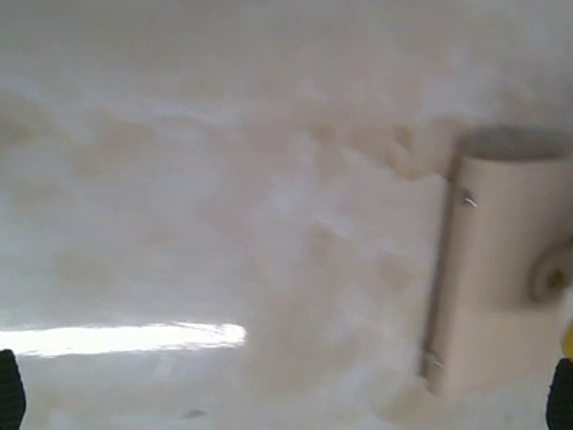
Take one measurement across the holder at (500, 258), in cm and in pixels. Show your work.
Physical size ~ 11.5 cm
Opposite edges: (489, 383), (527, 129)
Size in the image = sqrt((527 - 489)**2 + (383 - 129)**2) = 257 px
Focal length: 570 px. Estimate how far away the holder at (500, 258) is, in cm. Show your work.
Distance from the camera = focal length * physical size / size in the image = 570 * 11.5 / 257 = 25.5 cm
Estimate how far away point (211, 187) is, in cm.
17.0
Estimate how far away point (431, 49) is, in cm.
20.4
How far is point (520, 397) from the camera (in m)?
0.301
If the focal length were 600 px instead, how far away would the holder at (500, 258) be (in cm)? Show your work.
Distance from the camera = focal length * physical size / size in the image = 600 * 11.5 / 257 = 26.8 cm
